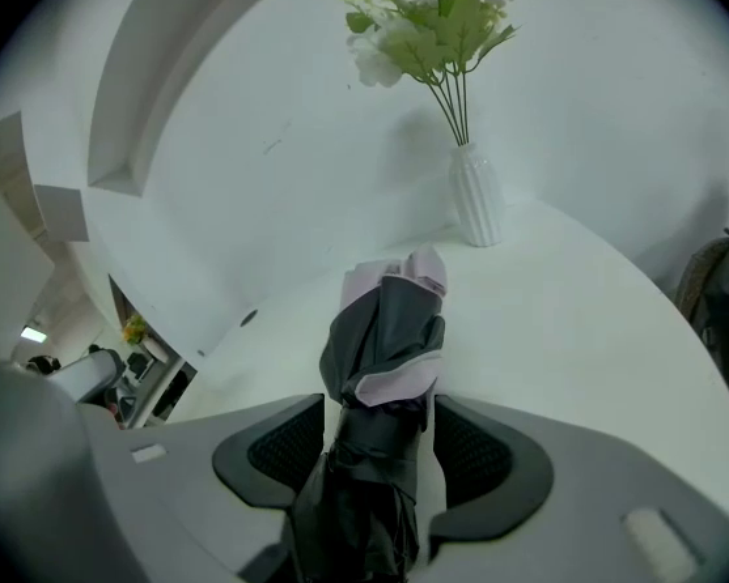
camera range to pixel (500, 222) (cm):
21
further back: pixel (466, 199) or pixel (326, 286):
pixel (326, 286)
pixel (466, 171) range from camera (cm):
18
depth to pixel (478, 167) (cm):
17
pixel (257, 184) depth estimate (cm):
37
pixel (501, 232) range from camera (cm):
21
